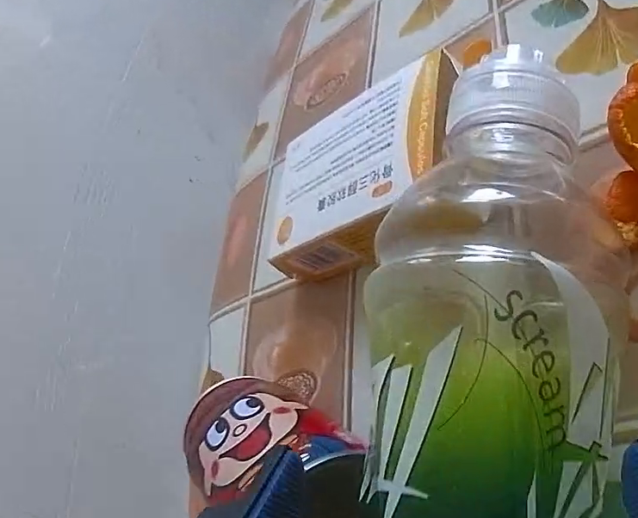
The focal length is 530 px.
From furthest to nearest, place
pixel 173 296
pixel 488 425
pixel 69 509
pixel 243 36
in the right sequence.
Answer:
pixel 243 36
pixel 173 296
pixel 69 509
pixel 488 425

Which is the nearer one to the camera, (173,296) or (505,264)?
(505,264)

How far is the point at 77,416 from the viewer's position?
0.322m

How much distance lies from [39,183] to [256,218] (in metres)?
0.170

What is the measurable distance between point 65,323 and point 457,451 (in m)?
0.316

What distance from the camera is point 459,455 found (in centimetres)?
9.5

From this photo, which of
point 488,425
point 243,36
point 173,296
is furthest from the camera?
point 243,36

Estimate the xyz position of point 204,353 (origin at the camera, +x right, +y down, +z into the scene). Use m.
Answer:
(-0.087, 0.067, 0.385)

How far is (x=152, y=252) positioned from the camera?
1.275 ft

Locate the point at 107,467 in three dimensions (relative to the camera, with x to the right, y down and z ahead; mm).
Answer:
(-152, 132, 322)

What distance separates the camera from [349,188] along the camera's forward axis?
22.4cm

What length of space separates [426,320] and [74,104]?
381 millimetres

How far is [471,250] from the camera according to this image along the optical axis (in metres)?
0.108

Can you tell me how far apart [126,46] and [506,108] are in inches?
15.66

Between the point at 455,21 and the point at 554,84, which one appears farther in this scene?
the point at 455,21

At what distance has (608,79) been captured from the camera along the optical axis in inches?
6.55

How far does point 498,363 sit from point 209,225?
0.352 meters

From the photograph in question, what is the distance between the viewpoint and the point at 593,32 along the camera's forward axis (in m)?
0.179

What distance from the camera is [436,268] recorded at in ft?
0.356

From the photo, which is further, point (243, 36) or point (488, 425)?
point (243, 36)

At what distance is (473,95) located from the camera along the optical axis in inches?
5.54

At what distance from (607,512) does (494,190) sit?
0.094 m

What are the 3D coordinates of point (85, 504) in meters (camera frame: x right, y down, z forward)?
(-0.168, 0.154, 0.307)
